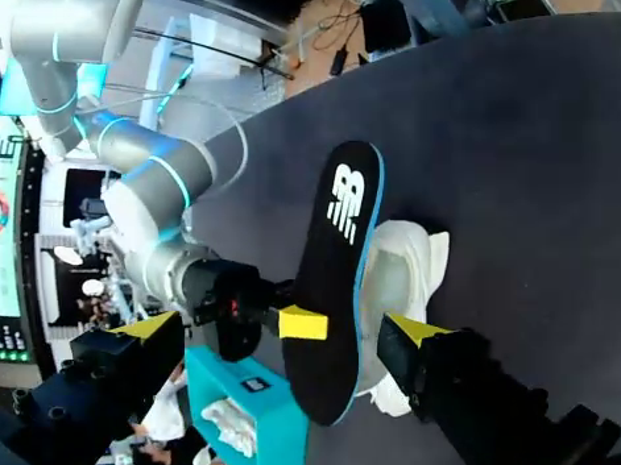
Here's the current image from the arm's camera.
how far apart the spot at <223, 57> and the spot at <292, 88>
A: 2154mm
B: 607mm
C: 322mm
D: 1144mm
B
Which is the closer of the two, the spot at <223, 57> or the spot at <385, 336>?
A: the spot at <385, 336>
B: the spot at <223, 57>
A
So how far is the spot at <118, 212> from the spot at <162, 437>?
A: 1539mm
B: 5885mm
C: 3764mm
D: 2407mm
A
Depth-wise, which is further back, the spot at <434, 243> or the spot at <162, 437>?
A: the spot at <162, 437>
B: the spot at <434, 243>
A
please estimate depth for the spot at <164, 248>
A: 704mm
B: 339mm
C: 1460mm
B
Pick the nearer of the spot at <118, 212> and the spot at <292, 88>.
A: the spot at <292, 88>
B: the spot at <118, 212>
B
